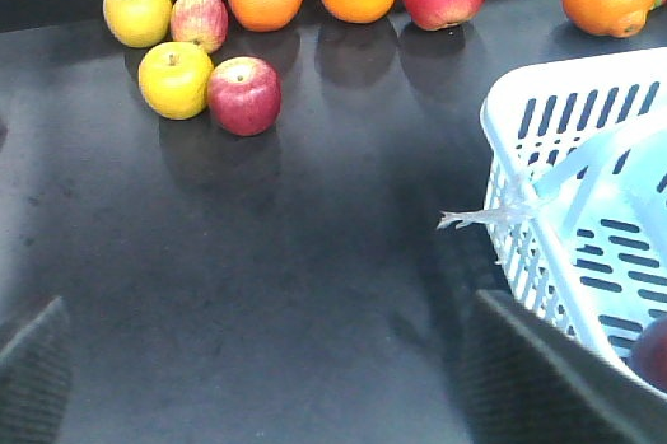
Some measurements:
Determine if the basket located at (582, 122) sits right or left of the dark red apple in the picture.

right

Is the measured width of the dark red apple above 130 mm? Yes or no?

no

